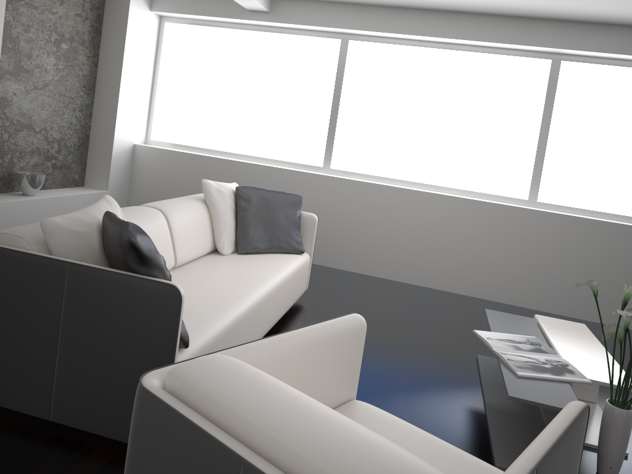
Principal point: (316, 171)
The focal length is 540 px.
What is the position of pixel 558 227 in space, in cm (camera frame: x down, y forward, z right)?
(48, 469, 209)

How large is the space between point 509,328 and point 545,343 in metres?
0.22

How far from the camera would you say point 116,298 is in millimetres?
1936

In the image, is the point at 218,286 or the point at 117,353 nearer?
the point at 117,353

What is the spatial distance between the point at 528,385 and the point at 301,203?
2100mm

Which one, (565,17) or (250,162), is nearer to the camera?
(565,17)

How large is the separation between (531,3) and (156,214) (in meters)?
3.26

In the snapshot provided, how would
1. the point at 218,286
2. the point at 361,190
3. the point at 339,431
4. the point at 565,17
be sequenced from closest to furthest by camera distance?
the point at 339,431 < the point at 218,286 < the point at 565,17 < the point at 361,190

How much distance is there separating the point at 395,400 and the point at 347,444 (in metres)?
1.87

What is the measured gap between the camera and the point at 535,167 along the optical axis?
492cm

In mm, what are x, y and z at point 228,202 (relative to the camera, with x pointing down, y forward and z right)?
(208, 3731, -604)

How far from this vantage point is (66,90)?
506cm

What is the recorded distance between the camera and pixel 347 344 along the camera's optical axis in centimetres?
177

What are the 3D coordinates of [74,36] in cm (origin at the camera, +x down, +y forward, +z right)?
(-126, 505, -224)

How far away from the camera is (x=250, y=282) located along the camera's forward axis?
3.00 m

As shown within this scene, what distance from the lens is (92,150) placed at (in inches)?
215

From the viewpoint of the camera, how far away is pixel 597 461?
230 centimetres

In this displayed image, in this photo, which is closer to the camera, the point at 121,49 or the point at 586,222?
the point at 586,222

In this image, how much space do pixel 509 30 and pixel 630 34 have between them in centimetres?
95

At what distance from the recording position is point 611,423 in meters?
2.24

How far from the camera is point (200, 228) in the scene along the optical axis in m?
3.46

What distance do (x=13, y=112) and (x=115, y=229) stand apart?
3.05m

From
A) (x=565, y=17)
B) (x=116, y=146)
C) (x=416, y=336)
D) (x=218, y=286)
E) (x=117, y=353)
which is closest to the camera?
(x=117, y=353)
